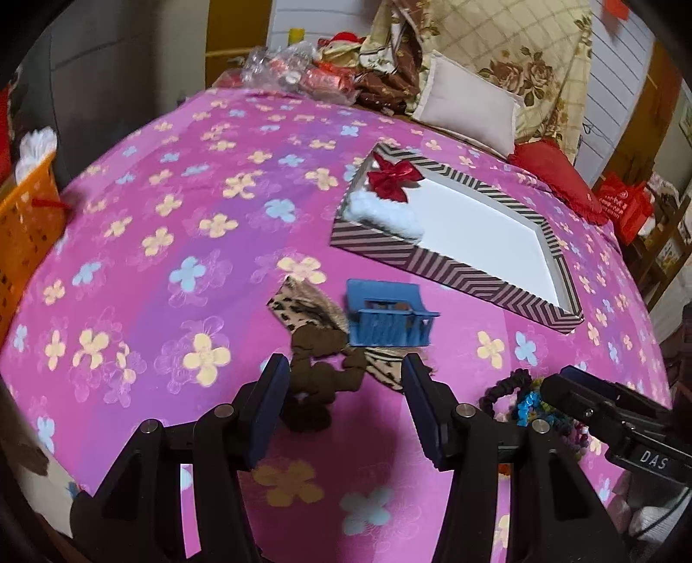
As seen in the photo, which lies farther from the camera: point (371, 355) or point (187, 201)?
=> It's point (187, 201).
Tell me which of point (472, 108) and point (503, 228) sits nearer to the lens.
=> Point (503, 228), it seems.
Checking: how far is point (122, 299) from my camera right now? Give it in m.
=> 0.186 metres.
